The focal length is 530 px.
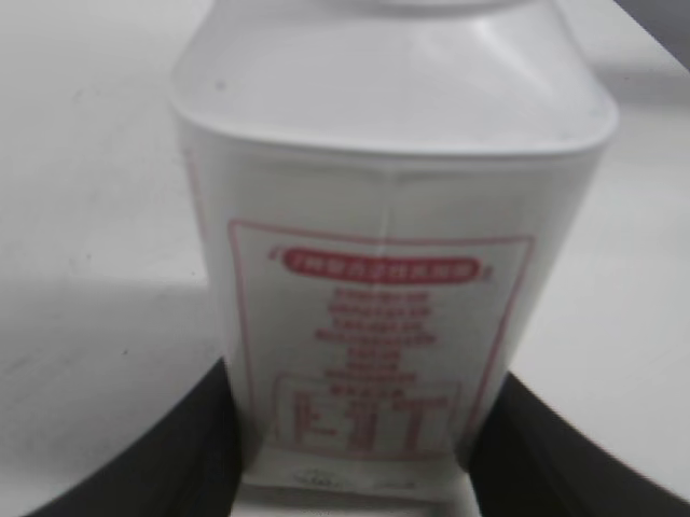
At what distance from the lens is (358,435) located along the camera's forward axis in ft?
0.30

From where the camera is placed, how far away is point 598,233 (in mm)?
180

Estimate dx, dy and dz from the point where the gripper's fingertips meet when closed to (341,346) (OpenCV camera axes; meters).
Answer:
(-0.003, -0.017, -0.041)

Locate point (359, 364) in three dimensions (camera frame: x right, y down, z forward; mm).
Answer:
(2, 18, 80)

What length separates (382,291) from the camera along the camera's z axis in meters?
0.07

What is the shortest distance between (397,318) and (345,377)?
1.4cm

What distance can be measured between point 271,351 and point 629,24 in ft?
1.11

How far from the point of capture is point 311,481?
10.2cm

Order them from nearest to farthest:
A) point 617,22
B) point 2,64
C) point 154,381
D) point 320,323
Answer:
point 320,323 → point 154,381 → point 2,64 → point 617,22

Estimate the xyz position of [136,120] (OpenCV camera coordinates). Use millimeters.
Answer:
(-76, -44, 190)

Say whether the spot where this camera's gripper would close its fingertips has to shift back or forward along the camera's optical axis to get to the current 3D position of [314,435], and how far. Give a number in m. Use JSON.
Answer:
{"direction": "back", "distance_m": 0.028}

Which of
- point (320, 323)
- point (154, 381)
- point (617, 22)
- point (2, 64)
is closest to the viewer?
point (320, 323)

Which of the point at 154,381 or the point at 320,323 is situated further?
the point at 154,381

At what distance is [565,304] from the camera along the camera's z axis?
0.510 ft

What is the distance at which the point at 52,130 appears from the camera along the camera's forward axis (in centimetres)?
18.0

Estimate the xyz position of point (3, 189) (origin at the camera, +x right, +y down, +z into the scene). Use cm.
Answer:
(-10.2, -1.6, 15.9)

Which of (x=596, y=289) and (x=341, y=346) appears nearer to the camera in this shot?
(x=341, y=346)

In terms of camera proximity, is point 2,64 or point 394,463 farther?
point 2,64

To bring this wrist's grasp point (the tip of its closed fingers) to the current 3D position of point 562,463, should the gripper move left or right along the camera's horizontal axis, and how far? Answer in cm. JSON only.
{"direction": "right", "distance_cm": 2.9}

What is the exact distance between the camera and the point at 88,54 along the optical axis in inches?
8.50

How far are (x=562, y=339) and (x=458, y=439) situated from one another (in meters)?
0.07

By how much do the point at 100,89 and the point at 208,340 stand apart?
0.12 m

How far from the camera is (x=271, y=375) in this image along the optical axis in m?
0.09

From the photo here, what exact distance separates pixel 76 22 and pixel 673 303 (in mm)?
255

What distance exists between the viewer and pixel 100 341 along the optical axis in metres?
0.13

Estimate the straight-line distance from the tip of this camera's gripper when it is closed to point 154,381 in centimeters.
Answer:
4.7

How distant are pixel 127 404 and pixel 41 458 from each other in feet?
0.06
